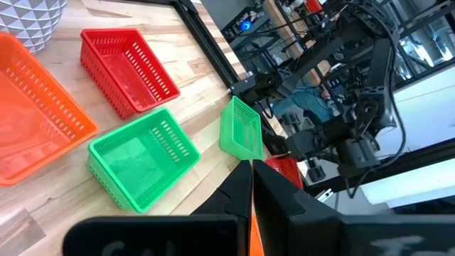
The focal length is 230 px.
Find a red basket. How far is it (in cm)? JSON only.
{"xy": [119, 60], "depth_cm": 45.3}
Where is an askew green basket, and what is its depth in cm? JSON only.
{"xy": [144, 155], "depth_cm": 40.8}
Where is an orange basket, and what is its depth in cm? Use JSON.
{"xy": [46, 124], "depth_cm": 31.3}
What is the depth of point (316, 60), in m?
0.615
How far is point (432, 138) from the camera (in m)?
3.628
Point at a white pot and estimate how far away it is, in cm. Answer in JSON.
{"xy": [29, 16], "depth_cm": 27.1}
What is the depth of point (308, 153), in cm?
54.1
